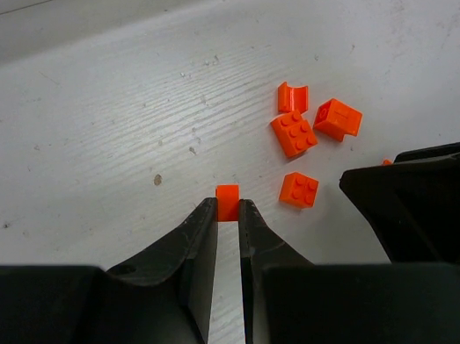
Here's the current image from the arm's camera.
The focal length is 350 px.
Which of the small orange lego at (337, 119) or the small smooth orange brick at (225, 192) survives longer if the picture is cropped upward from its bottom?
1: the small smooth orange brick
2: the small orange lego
2
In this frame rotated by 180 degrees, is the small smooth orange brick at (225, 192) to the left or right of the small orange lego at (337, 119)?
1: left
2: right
2
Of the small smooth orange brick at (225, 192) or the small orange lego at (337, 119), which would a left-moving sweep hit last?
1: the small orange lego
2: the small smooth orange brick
2
